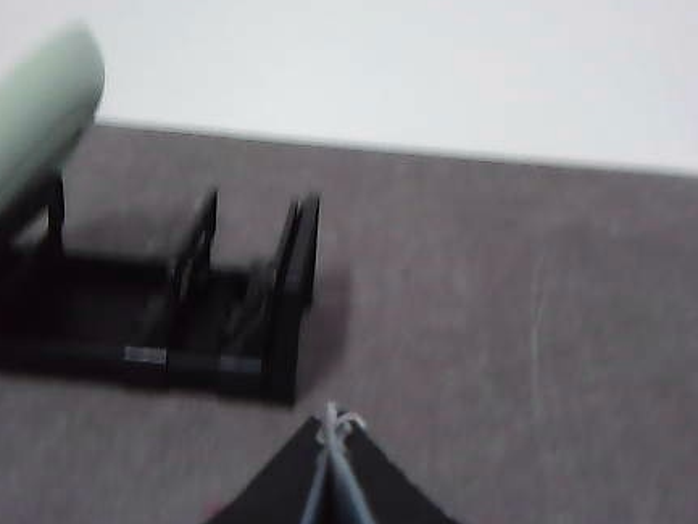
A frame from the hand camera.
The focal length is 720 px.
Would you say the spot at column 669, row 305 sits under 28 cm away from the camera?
no
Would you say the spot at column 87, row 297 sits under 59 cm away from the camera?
yes
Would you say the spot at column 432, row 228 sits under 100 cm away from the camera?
yes
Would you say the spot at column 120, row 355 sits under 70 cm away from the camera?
yes
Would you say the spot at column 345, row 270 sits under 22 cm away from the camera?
no
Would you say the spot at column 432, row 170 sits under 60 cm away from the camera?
no
